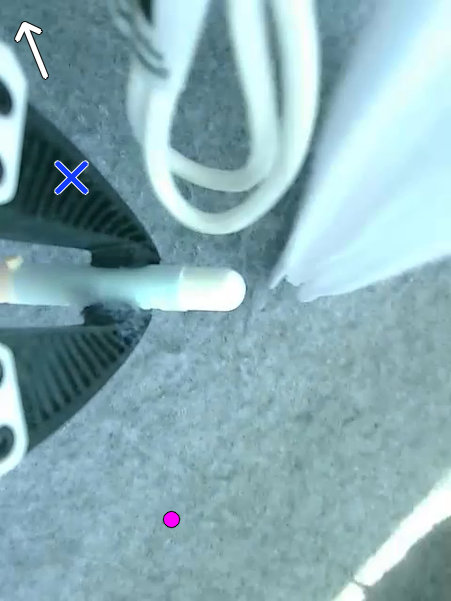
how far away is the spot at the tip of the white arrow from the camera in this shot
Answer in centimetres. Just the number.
18.9
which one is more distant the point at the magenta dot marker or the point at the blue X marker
point at the magenta dot marker
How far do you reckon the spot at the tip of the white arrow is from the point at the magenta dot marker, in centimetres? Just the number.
25.3
